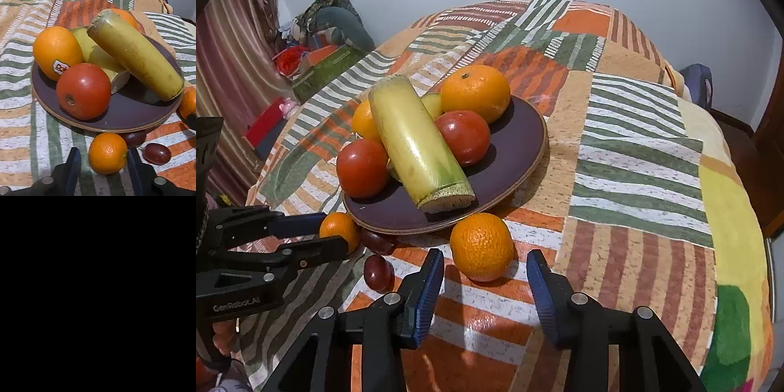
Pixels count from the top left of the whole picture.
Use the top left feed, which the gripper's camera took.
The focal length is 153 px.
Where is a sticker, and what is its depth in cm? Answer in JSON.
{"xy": [61, 67], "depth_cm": 13.5}
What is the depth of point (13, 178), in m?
0.111
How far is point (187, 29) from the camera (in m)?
0.313
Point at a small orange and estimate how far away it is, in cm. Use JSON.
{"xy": [108, 153], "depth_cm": 10.9}
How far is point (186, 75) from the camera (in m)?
0.222
